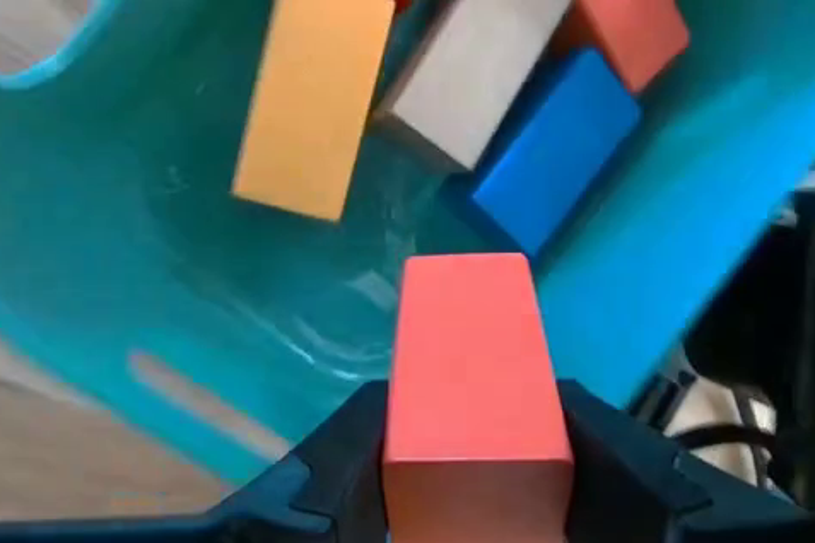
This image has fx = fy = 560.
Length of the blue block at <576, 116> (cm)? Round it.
It measures roughly 6 cm.
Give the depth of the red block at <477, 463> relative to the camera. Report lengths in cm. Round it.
Roughly 8 cm from the viewpoint.
